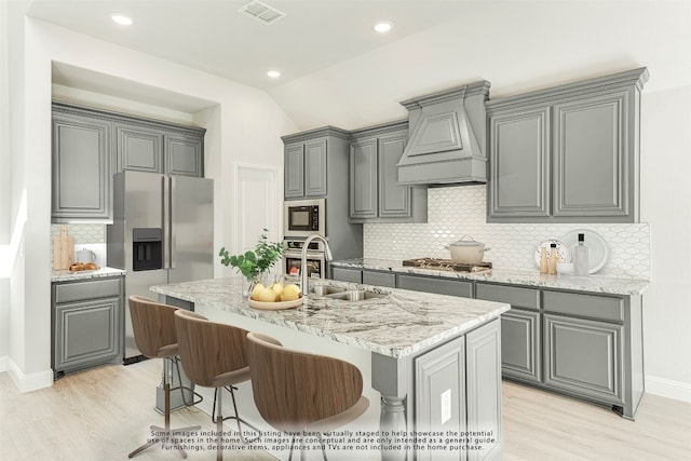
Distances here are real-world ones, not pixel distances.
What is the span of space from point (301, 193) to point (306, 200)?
0.46 feet

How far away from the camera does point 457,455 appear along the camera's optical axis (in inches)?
77.2

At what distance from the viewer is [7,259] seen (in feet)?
12.9

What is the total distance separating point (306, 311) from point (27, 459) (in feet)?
6.37

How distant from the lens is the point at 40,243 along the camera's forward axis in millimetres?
3500

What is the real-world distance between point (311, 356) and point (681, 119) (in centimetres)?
347

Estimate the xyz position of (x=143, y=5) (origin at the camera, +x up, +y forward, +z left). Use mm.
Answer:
(1825, 3330, 1645)

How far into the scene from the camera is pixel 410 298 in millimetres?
2473

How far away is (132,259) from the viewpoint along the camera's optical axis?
4.09 m

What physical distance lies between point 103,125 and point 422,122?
3.29m

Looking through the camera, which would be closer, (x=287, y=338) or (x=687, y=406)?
(x=287, y=338)

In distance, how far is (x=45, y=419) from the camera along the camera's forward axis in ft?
9.58

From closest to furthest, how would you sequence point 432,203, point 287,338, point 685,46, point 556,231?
point 287,338 → point 685,46 → point 556,231 → point 432,203

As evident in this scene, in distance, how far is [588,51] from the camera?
3240mm

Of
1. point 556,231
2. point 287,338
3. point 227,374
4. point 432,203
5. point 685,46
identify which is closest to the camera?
point 227,374

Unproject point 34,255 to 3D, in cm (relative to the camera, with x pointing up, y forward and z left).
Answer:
(-21, 346, 263)

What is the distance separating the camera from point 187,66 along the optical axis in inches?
181

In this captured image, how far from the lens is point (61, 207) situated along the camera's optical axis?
13.0 feet

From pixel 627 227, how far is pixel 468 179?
1344mm

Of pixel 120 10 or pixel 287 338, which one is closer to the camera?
pixel 287 338

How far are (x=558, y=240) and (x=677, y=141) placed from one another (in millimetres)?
1150

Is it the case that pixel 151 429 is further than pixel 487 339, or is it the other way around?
pixel 151 429

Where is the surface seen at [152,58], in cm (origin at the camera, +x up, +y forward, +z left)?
(180, 431, 203)
